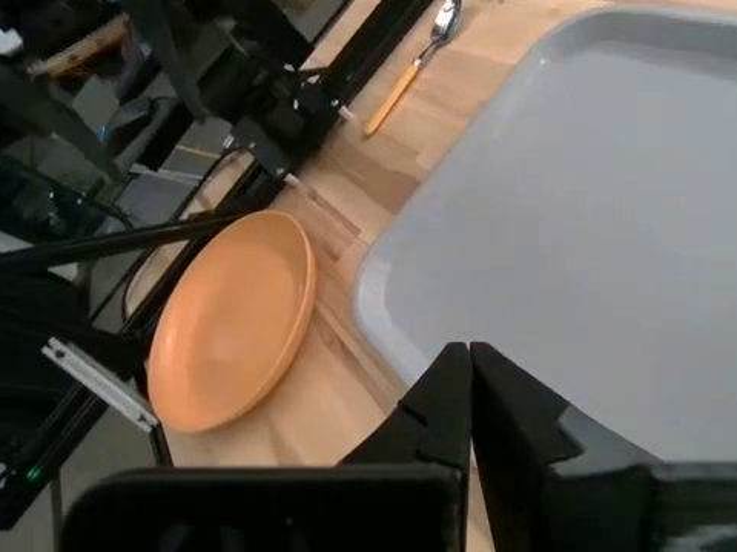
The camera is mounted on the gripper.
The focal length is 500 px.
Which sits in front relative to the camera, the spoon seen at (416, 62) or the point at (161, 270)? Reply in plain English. Measured from the camera, the closer of the spoon seen at (416, 62) and the point at (161, 270) is the spoon seen at (416, 62).
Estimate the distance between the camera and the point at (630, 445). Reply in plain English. The distance between the lens and the point at (630, 445) is 6.0 centimeters.
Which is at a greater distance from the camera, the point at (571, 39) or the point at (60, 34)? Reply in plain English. Of the point at (571, 39) and the point at (60, 34), the one with the larger depth is the point at (571, 39).
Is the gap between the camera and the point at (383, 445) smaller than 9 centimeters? Yes
